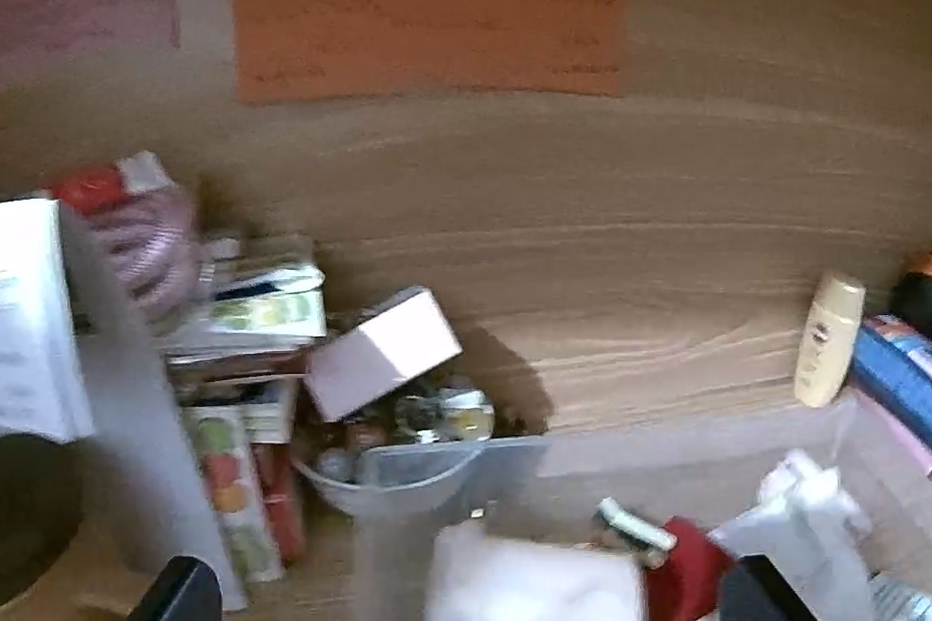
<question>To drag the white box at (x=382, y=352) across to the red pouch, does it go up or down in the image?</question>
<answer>down</answer>
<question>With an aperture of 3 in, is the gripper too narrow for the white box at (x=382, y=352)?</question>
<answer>no</answer>
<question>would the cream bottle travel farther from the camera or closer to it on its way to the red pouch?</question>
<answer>closer</answer>
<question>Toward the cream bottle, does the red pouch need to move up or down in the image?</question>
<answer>up</answer>
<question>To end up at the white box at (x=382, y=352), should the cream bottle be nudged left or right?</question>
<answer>left</answer>
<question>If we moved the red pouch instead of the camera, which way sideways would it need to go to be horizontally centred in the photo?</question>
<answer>left</answer>
